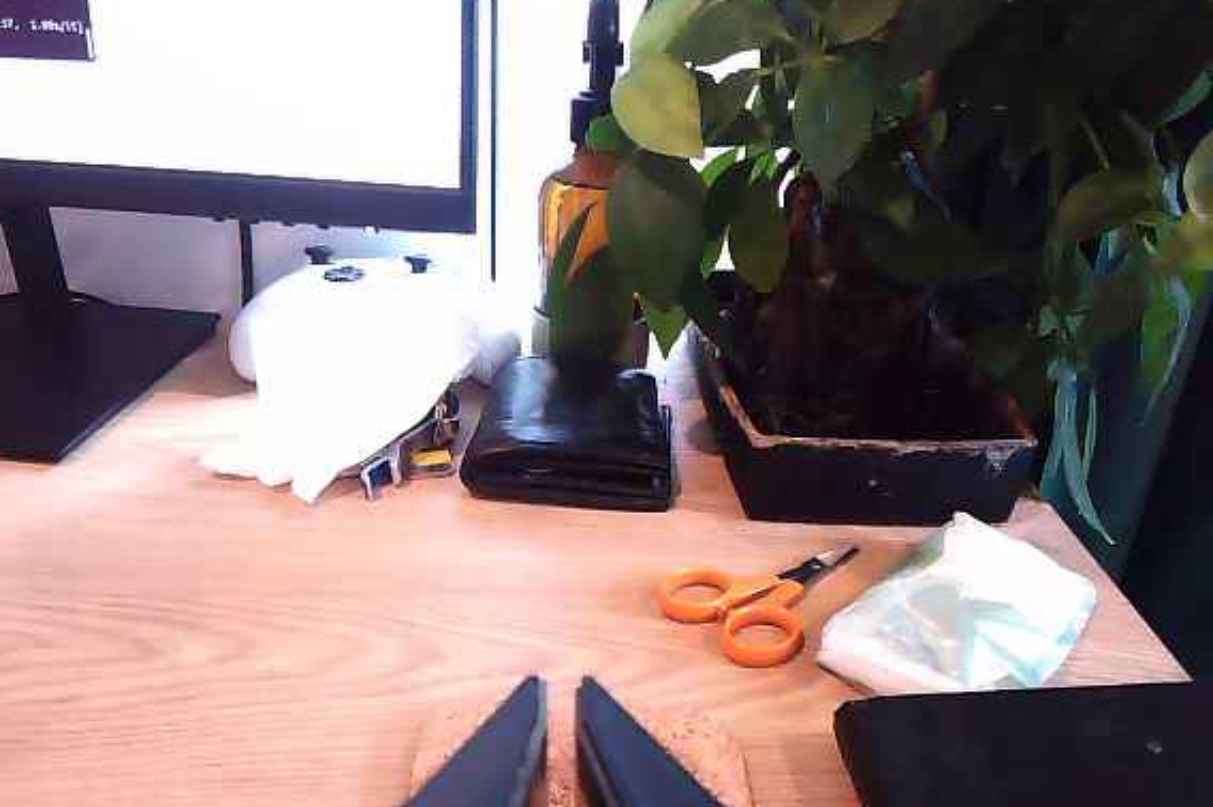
### What's the distance from my viewpoint to the plant pot? Answer in centimetres.
39.6 centimeters.

### Tell me how wide the black wallet is. Answer in centimetres.
9.0 centimeters.

### Is it the black wallet or the cork mat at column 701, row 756 that's farther from the camera?
The black wallet.

### In the actual world, the black wallet at column 569, row 436 is how far from the plant pot at column 863, row 457? Answer in centimetres.
12.3 centimeters.

